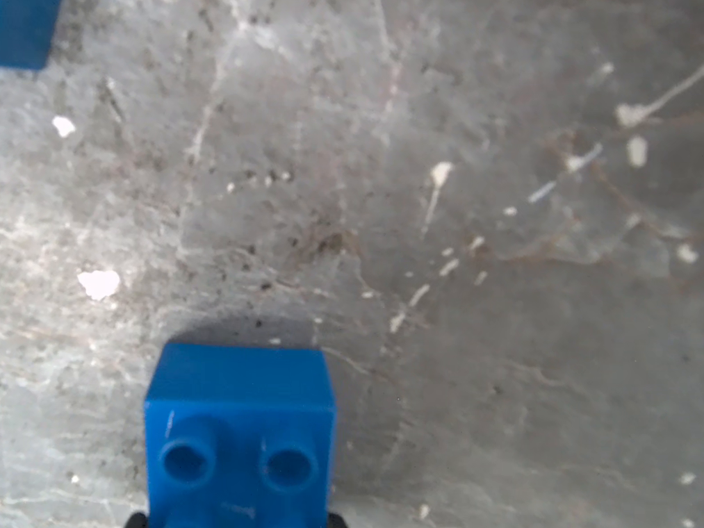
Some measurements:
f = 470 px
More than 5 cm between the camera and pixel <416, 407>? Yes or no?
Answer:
Yes.
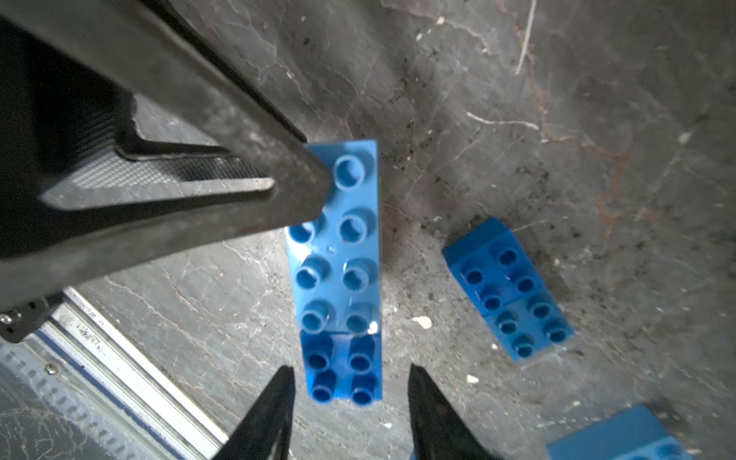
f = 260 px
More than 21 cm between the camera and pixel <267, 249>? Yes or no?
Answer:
No.
